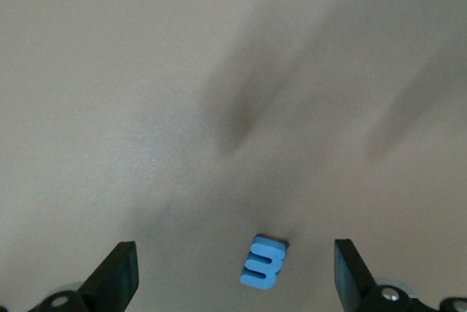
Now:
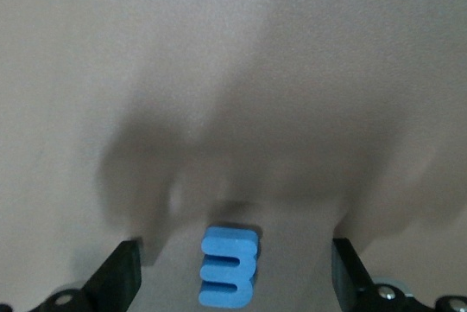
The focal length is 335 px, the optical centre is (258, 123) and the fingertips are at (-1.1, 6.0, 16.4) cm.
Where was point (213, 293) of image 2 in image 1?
[250, 277]
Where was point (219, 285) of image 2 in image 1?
[255, 273]
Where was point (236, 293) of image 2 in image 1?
[265, 279]
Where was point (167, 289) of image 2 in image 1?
[220, 269]
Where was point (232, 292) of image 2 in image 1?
[262, 278]
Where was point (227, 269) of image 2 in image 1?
[262, 264]
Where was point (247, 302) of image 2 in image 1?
[271, 286]
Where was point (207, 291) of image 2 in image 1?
[247, 275]
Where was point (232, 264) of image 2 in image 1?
[266, 261]
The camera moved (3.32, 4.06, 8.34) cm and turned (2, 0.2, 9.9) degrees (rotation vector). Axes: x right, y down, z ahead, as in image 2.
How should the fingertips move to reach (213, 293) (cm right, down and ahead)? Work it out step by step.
Same point in image 1: (250, 277)
Lens distortion: small
Without the rotation = (250, 277) rotated by (-2, -0.2, -9.9) degrees = (277, 291)
Disparity in x = 277 - 213 = 64 px
Pixels from centre = 277 - 258 = 19 px
Depth = (focal length × move right - pixels from centre × move ahead) / disparity = (335 × 3.32 - 19 × 8.34) / 64 = (1112.2 - 158.46) / 64 = 953.74 / 64 = 14.9 cm
Right of the camera = (x - centre x) × depth / focal length = (213 - 258) × 14.9 / 335 = -2.0 cm
Down from the camera = (y - centre y) × depth / focal length = (293 - 123) × 14.9 / 335 = 7.6 cm
From the fingertips = (right, down, depth) - fingertips = (-2.0, 7.6, 14.9) - (-1.1, 6.0, 16.4) = (-0.9, 1.6, -1.5) cm
Between the fingers? maybe
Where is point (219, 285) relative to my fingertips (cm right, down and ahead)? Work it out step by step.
Same point in image 1: (255, 273)
Lens distortion: small
Without the rotation = (255, 273) rotated by (-2, -0.2, -9.9) degrees = (281, 286)
Disparity in x = 281 - 219 = 62 px
Pixels from centre = 281 - 258 = 23 px
Depth = (focal length × move right - pixels from centre × move ahead) / disparity = (335 × 3.32 - 23 × 8.34) / 62 = (1112.2 - 191.82) / 62 = 920.38 / 62 = 14.8 cm
Right of the camera = (x - centre x) × depth / focal length = (219 - 258) × 14.8 / 335 = -1.7 cm
Down from the camera = (y - centre y) × depth / focal length = (285 - 123) × 14.8 / 335 = 7.2 cm
From the fingertips = (right, down, depth) - fingertips = (-1.7, 7.2, 14.8) - (-1.1, 6.0, 16.4) = (-0.6, 1.2, -1.6) cm
Between the fingers? maybe
